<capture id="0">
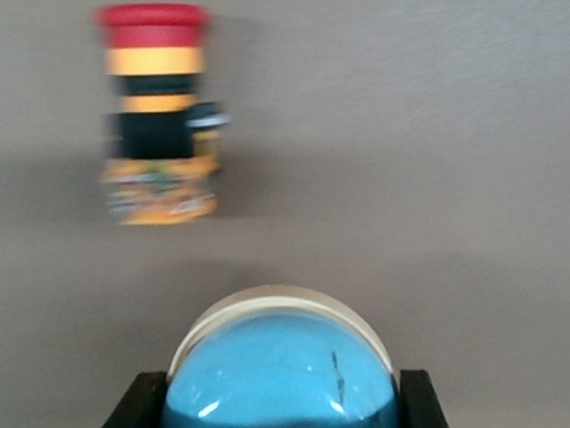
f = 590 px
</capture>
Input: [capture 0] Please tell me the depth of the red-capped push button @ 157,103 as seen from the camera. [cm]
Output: Estimated at 20.5 centimeters.
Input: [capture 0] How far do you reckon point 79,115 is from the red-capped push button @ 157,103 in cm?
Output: Roughly 4.7 centimeters.
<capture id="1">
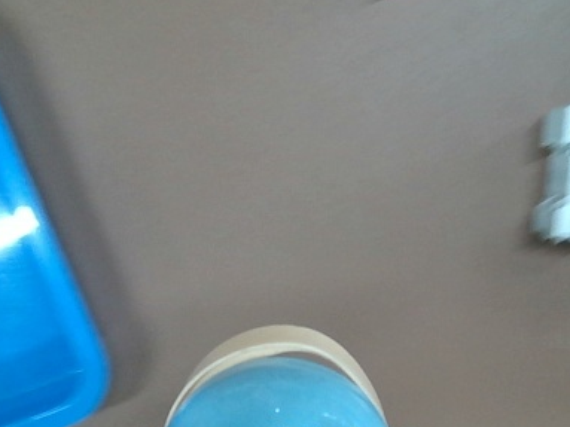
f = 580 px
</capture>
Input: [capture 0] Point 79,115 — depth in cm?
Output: About 23.5 centimeters from the camera.
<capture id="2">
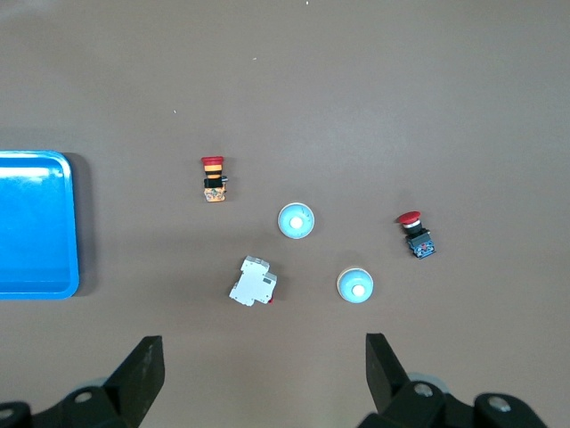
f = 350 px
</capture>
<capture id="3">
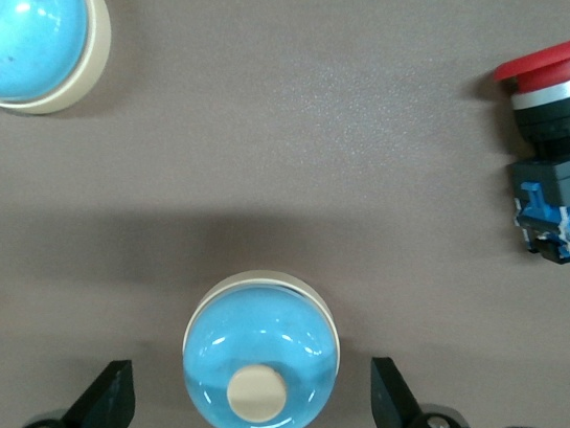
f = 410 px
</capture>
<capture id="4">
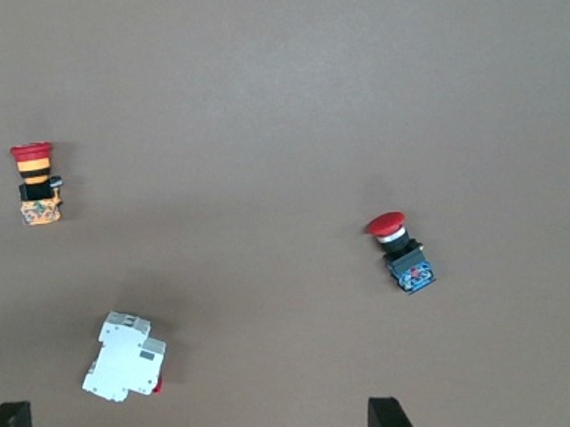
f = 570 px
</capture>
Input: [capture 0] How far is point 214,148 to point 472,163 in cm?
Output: Best guess: 10.2 centimeters.
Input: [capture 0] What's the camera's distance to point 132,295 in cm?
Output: Close to 24.7 centimeters.
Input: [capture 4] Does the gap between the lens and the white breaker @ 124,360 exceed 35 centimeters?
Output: Yes.
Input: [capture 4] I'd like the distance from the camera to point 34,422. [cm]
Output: 58.3 centimeters from the camera.
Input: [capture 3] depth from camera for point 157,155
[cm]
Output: Maybe 16.4 centimeters.
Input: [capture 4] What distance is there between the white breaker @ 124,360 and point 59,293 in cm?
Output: Around 9.7 centimeters, point to point.
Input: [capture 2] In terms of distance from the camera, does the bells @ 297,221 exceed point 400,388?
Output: Yes.
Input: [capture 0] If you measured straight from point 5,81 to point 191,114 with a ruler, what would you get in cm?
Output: Straight line: 8.4 centimeters.
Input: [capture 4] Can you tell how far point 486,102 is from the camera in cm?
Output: Its depth is about 59.4 centimeters.
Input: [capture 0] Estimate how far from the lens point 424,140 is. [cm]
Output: Its depth is about 22.8 centimeters.
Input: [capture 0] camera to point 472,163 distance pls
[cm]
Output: 22.8 centimeters from the camera.
